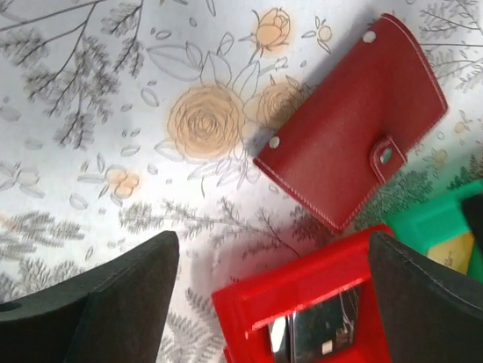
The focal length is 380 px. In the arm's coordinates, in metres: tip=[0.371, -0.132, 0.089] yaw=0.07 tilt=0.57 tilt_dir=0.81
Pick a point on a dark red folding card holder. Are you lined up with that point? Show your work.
Dark red folding card holder: pixel (331, 156)
Spot straight below the gripper: (218, 163)
Offset right in the picture ≈ 0.056 m
Offset up in the picture ≈ 0.003 m
Picture right, in the arm's axes = (cos(yaw), sin(yaw)) = (cos(0.07), sin(0.07)) = (0.998, 0.070)
Picture up, in the arm's axes = (-sin(yaw), cos(yaw)) = (-0.070, 0.998)
Move = offset right × picture right + offset up × picture up = 0.056 × (0.998, 0.070) + 0.003 × (-0.070, 0.998) = (0.056, 0.007) m
Goal = tip + move = (0.371, -0.132) + (0.056, 0.007) = (0.427, -0.125) m
Length of the move = √(0.056² + 0.007²) = 0.056 m
Lined up (within 0.02 m)? 0.056 ≥ 0.02, so no
